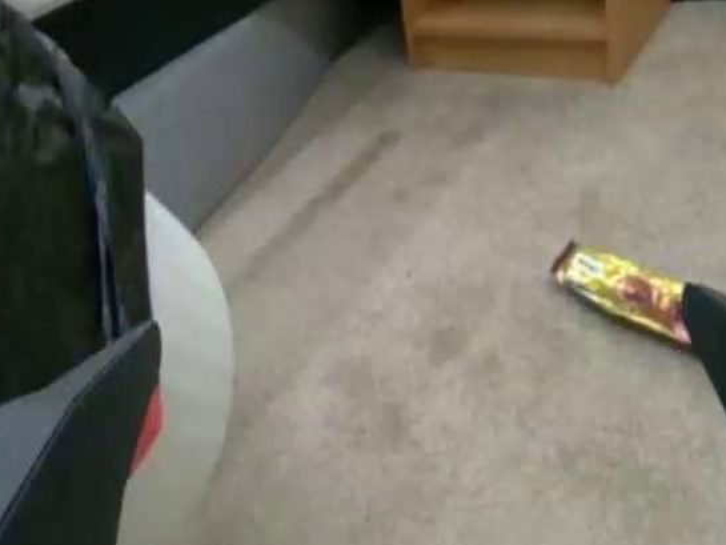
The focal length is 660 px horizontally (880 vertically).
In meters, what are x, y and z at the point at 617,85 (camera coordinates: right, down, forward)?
(0.400, -0.220, 1.020)

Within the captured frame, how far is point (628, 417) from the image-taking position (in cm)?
56.6

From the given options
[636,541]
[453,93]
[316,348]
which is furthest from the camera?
[453,93]

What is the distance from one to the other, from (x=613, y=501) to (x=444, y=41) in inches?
32.29

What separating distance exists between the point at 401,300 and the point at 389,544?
0.27 m

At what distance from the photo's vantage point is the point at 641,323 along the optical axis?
616 millimetres

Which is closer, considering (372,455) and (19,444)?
(19,444)

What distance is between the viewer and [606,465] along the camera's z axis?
1.761 ft

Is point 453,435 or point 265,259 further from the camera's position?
point 265,259

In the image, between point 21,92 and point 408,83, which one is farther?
point 408,83

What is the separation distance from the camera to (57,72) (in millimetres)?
295

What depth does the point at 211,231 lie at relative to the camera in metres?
0.97

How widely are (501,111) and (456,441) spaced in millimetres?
563

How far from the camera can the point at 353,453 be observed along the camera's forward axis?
609mm

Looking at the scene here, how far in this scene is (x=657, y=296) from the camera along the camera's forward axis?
2.098 ft

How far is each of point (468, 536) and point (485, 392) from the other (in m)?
0.13

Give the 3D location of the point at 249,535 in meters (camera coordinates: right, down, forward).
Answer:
(-0.097, 0.169, 0.569)

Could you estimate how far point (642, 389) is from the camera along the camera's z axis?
58.4 cm

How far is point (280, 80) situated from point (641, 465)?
80.7 centimetres

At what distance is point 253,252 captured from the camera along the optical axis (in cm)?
90.1

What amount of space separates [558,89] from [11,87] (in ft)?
3.05

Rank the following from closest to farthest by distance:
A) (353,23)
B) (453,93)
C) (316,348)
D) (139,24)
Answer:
(316,348)
(139,24)
(453,93)
(353,23)

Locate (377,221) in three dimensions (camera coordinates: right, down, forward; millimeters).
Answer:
(20, -52, 887)
